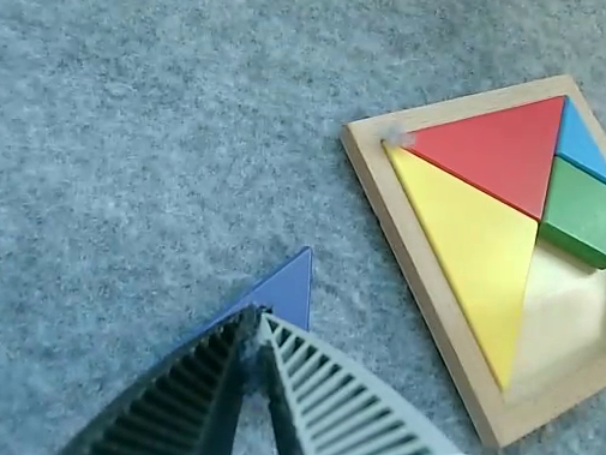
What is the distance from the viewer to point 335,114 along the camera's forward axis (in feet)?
0.674

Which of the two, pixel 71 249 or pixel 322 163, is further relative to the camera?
pixel 322 163

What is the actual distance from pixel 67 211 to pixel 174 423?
9.2cm

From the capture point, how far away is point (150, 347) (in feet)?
0.502

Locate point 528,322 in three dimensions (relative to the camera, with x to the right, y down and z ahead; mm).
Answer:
(78, 33, 190)

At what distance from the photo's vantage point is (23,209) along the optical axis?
6.12 inches

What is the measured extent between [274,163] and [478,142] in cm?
8.0

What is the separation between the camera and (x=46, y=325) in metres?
0.146

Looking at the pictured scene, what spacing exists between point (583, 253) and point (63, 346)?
0.600ft

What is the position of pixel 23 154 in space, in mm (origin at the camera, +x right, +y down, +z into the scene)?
(-84, -22, 161)

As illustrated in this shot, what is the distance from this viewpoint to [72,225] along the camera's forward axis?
0.158m

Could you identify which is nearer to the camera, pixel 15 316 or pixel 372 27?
pixel 15 316

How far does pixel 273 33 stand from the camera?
210 millimetres

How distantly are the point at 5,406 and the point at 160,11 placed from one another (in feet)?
0.458

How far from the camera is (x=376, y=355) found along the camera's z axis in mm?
174

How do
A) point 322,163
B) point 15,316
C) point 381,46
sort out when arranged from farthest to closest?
point 381,46
point 322,163
point 15,316

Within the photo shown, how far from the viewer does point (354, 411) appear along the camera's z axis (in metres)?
0.091

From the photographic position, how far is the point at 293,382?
101mm

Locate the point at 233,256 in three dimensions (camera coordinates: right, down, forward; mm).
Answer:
(-22, 9, 171)

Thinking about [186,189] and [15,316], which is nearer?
[15,316]

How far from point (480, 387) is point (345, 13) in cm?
15.3

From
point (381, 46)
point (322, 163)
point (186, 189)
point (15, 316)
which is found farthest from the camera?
point (381, 46)

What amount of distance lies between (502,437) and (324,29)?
0.532 feet
